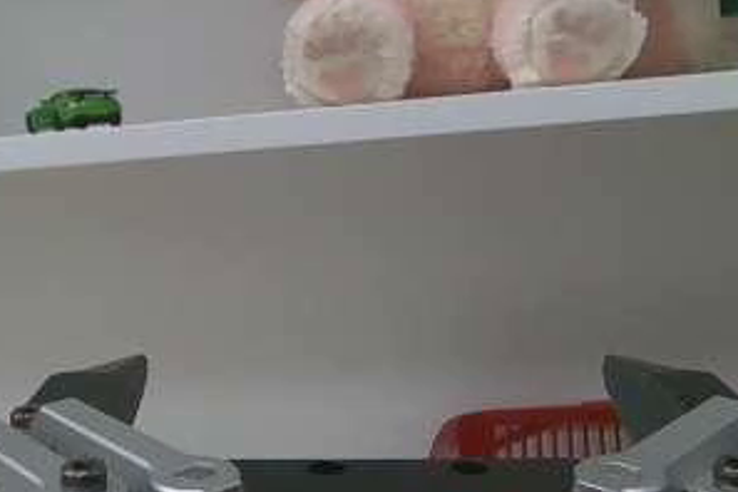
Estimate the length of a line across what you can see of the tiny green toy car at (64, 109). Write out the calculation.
Real size ≈ 5.6 cm
Endpoints: (29, 113), (121, 104)
Size in the image = √((121 - 29)² + (113 - 104)²) = 92 px
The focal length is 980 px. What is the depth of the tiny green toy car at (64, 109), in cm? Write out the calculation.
Depth = focal length · real size / size in the image = 980 · 5.6 / 92 = 59.7 cm
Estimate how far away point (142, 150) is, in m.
0.504
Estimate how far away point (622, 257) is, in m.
0.696
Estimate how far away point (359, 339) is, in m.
0.733
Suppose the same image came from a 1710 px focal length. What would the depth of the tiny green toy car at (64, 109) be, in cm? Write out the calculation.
Depth = focal length · real size / size in the image = 1710 · 5.6 / 92 = 104.1 cm
